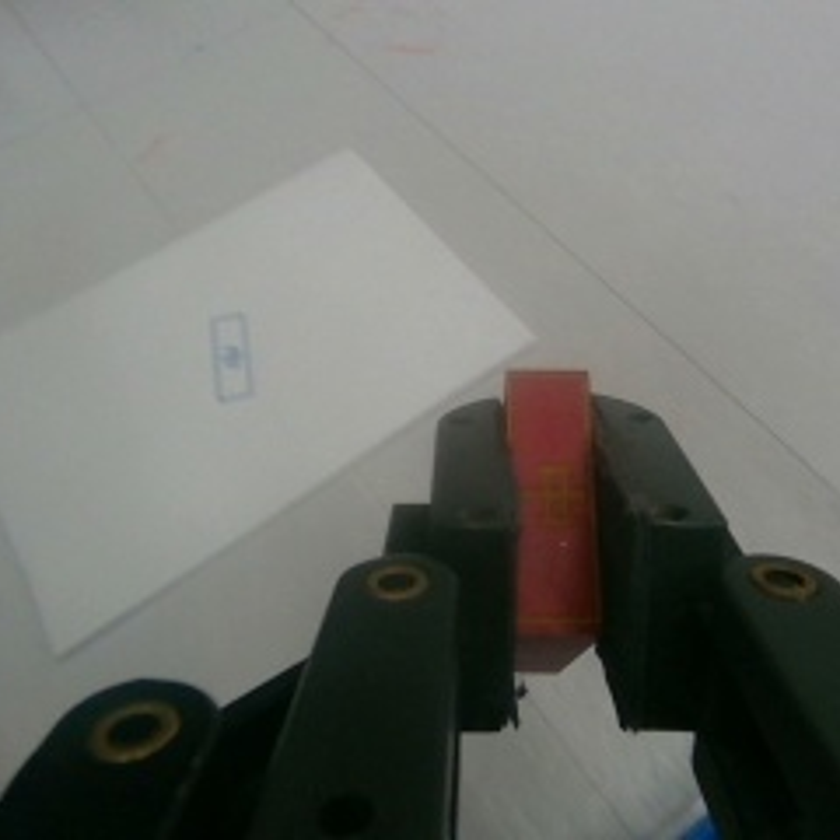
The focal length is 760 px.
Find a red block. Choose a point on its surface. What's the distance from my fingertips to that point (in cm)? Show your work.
Where the fingertips would meet: at (534, 463), depth ≈ 11.2 cm
Red block: at (551, 421), depth ≈ 10.1 cm
Forward = object depth - fingertip depth = 10.1 - 11.2 = -1.1 cm
Right of the fingertips ≈ 0.1 cm
Down from the fingertips ≈ -0.6 cm
Straight-line distance = sqrt(forward^2 + right^2 + down^2) = sqrt((-1.1)^2 + 0.1^2 + (-0.6)^2) = 1.3 cm
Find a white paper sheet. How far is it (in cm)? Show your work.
Pixel: (162, 411)
Edge pixels: (2, 512), (433, 231)
Span in pixels = sqrt((433 - 2)^2 + (512 - 231)^2) = 515 px
True span ≈ 14.7 cm
Depth = focal length * true span / span in pixels = 760 * 14.7 / 515 = 21.7 cm
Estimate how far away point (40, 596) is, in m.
0.192
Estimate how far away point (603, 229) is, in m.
0.237
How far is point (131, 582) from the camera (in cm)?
19.2
